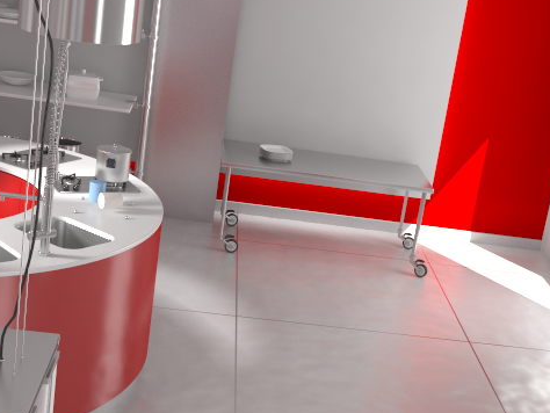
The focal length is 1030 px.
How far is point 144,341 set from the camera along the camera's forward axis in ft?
17.3

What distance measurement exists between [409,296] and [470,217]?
168 cm

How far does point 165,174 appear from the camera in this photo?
805cm

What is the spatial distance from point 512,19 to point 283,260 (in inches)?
106

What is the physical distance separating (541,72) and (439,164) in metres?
1.11

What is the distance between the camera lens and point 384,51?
7.89 meters

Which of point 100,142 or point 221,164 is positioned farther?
point 100,142

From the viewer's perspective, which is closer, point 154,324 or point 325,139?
point 154,324

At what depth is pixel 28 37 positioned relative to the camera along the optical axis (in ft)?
25.5

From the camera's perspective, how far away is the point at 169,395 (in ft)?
17.4

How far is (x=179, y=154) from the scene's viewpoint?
800 centimetres

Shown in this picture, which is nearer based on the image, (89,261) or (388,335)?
(89,261)

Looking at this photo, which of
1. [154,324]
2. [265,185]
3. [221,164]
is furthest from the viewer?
[265,185]

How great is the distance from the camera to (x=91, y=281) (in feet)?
15.1

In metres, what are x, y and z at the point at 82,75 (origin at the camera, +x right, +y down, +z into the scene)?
(-1.37, -0.93, 7.47)

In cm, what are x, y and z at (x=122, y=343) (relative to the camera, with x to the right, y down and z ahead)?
(-73, 66, 495)

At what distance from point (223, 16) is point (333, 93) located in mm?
1025

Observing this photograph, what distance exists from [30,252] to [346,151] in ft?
21.6

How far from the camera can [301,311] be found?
6639mm

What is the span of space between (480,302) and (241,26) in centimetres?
272

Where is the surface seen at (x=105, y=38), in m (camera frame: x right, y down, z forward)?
(-0.87, -0.86, 5.34)

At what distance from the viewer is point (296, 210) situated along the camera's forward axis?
28.0ft

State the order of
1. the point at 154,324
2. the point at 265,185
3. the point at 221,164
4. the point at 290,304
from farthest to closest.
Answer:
the point at 265,185 → the point at 221,164 → the point at 290,304 → the point at 154,324
